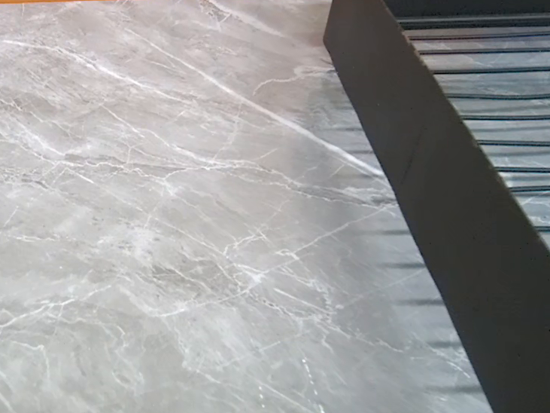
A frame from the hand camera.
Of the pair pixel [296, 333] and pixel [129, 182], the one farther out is pixel [129, 182].
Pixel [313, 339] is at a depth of 20.8 centimeters.
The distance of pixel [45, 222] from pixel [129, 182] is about 4.7 centimeters.
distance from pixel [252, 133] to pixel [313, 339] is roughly 12.1 centimeters
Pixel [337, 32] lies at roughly 30.7 centimeters from the camera.
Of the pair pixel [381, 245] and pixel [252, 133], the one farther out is pixel [252, 133].
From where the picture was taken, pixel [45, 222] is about 22.0 centimeters away.
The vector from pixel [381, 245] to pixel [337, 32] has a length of 12.2 centimeters.
